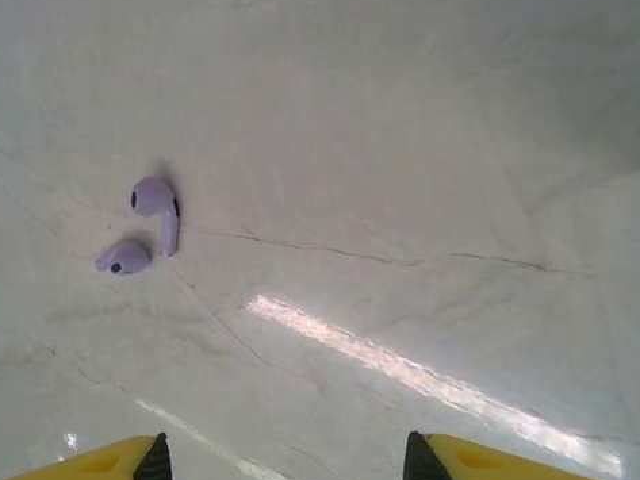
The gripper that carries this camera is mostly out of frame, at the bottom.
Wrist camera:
1. Give me the range from the camera to the lilac earbud @ (153, 199).
approx. 20.5 cm
2. Determine the vertical component, in the gripper camera image, of the lilac earbud @ (153, 199)'s offset from the gripper's pointing line.
up: 0.4 cm
3. So is the lilac earbud @ (153, 199) left of the fingers, or right of them?
left
